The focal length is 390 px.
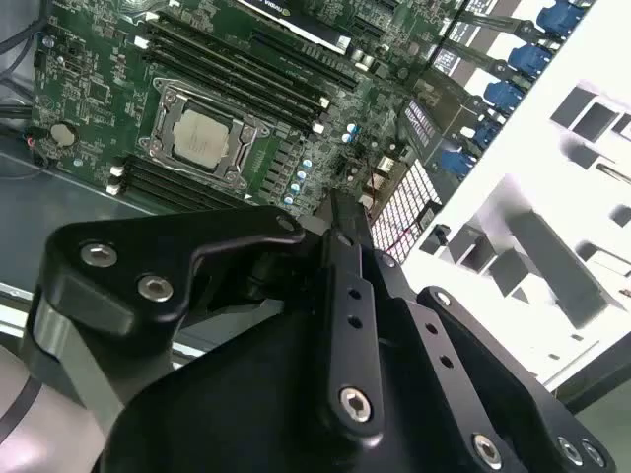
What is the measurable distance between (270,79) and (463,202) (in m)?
0.193

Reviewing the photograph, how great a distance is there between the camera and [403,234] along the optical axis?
26.0 cm

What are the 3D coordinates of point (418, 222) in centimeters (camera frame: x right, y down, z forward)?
(6.1, -0.7, 23.0)

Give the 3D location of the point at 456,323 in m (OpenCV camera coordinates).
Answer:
(0.041, 0.026, 0.112)

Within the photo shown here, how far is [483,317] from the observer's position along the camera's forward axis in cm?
47.0

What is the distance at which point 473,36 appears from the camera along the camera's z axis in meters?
0.296

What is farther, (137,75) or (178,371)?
(137,75)

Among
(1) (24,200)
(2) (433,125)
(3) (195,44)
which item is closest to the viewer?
(2) (433,125)

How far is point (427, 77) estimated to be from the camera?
0.959ft

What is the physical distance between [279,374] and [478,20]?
0.262 metres

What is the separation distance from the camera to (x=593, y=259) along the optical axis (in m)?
0.397

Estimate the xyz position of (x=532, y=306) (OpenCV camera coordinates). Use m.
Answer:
(0.258, 0.087, 0.457)

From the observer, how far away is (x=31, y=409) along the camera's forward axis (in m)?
0.385

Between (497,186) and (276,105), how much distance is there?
0.220m

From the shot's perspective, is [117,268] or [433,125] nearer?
[117,268]

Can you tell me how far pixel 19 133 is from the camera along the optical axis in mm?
357

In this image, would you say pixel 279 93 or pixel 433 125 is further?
pixel 279 93

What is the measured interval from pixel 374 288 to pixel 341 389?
5.3 cm

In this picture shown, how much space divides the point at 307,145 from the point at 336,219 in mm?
213

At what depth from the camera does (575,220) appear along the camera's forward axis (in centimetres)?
38.6

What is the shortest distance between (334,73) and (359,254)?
0.230 metres

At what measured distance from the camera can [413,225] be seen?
248 mm

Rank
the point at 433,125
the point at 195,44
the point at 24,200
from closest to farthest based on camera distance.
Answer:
the point at 433,125 → the point at 195,44 → the point at 24,200
